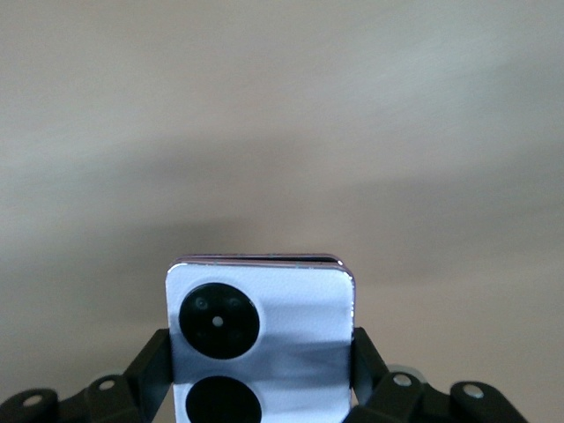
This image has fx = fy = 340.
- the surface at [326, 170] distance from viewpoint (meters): 0.271
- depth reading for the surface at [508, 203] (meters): 0.272
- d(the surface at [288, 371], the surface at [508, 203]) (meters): 0.238
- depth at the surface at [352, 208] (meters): 0.278
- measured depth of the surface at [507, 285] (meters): 0.291
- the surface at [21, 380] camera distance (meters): 0.333
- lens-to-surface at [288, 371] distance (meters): 0.131
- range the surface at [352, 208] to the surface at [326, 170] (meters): 0.038
